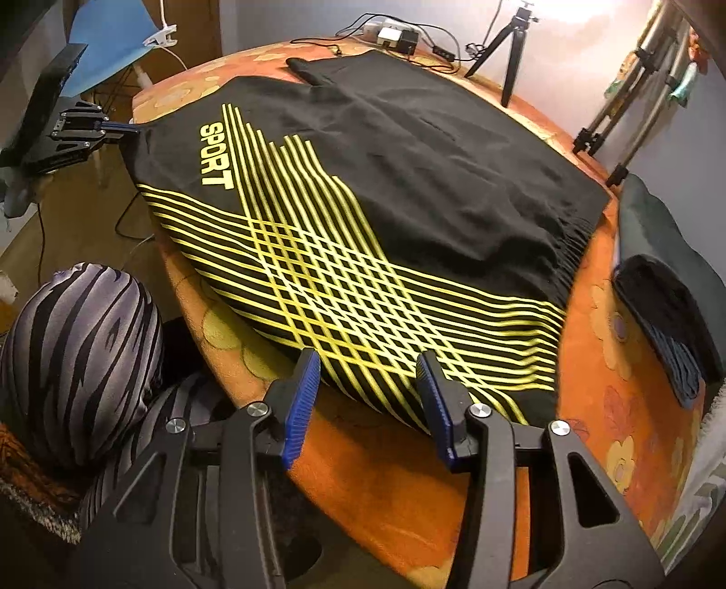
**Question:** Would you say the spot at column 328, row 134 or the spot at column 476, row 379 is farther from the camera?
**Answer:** The spot at column 328, row 134.

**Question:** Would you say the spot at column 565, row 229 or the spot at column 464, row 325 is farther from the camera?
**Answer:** The spot at column 565, row 229.

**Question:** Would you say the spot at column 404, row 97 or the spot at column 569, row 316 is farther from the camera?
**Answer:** The spot at column 404, row 97.

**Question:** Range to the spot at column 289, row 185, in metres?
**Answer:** 0.189 meters.

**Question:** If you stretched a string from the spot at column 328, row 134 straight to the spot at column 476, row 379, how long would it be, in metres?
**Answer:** 0.223 meters.

